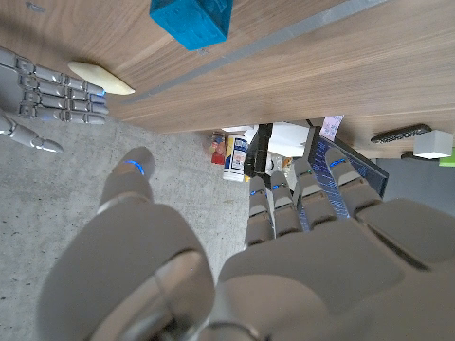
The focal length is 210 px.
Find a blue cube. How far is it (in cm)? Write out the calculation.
Location: (193, 19)
Endpoints: (159, 25), (228, 25)
Size in the image = 228 - 159 = 69 px
Actual size ≈ 6.8 cm
Depth = focal length * actual size / size in the image = 210 * 6.8 / 69 = 20.7 cm
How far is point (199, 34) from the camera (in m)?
0.214
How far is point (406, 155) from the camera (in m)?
0.878
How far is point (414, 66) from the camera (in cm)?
28.5
